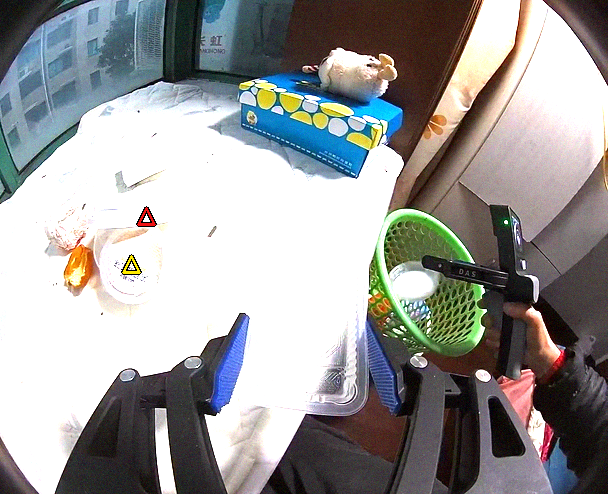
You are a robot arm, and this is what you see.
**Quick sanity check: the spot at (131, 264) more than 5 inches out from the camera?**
yes

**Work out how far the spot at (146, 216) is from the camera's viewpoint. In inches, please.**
6.2

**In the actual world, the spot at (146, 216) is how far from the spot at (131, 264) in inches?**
1.7

